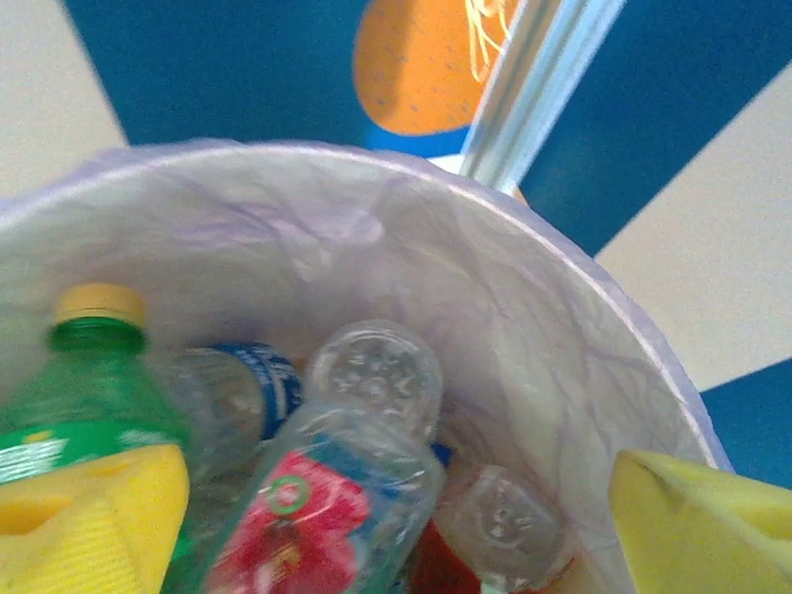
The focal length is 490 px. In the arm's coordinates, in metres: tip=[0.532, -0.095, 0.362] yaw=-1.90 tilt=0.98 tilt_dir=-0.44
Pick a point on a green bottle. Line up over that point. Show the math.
Green bottle: at (94, 405)
Spot straight below the gripper: (365, 505)
Error right in the image ~ -0.081 m
Error up in the image ~ 0.023 m
Image right, in the arm's axes = (cos(yaw), sin(yaw)) = (cos(-1.90), sin(-1.90)) = (-0.323, -0.946)
Image up, in the arm's axes = (-sin(yaw), cos(yaw)) = (0.946, -0.323)
Move = error right * image right + error up * image up = -0.081 * (-0.323, -0.946) + 0.023 * (0.946, -0.323) = (0.048, 0.069) m
New position = tip + move = (0.532, -0.095) + (0.048, 0.069) = (0.580, -0.026) m
Length of the move = sqrt(0.048**2 + 0.069**2) = 0.084 m
Lined up to begin with (within 0.02 m)? 0.084 >= 0.02, so no
